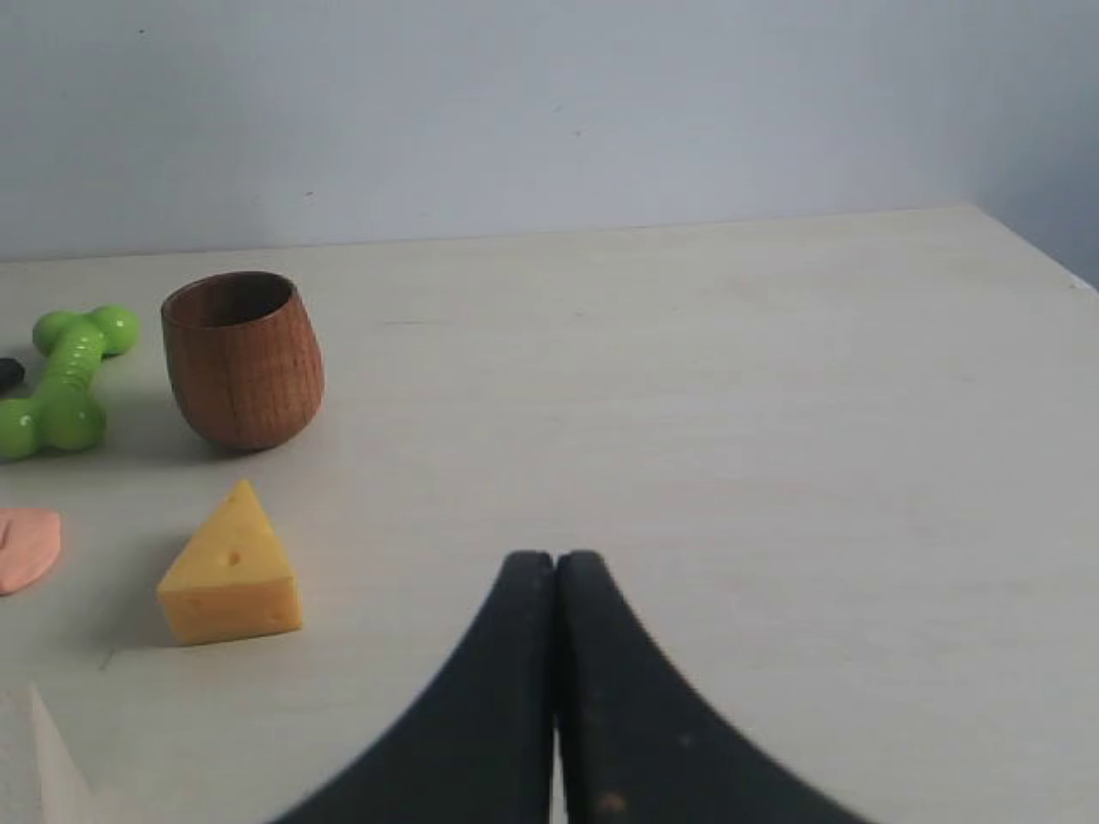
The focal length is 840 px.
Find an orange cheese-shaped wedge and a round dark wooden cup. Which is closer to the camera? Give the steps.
Orange cheese-shaped wedge: pixel (230, 587), depth ≈ 31.0 cm
Round dark wooden cup: pixel (246, 373), depth ≈ 39.5 cm
Compare the depths: 31.0 < 39.5
Closer: orange cheese-shaped wedge
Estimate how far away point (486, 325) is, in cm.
53.4
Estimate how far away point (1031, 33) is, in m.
0.608
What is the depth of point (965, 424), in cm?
43.2
